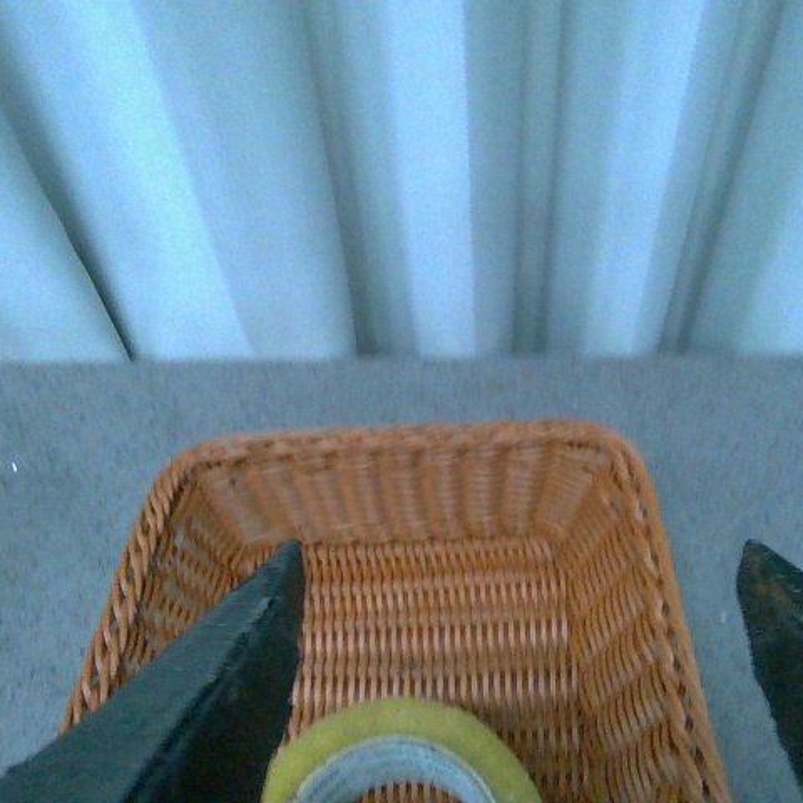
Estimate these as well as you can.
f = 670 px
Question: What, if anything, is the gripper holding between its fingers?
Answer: Nothing visible between its fingers.

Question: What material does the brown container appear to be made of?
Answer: It appears to be made of woven wicker or a wicker-like material.

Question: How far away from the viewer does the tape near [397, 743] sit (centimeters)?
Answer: It's about 24.6 cm away.

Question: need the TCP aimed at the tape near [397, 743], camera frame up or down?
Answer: Nudge it down.

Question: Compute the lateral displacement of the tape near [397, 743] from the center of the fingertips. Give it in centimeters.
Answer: Roughly 3.0 cm left for the tape near [397, 743].

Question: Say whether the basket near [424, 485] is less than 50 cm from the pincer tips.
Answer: Yep

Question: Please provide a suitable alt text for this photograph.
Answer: A yellow ring resembling a roll of tape is seen with a brown woven basket on a grey surface, in front of a pale blue curtain.

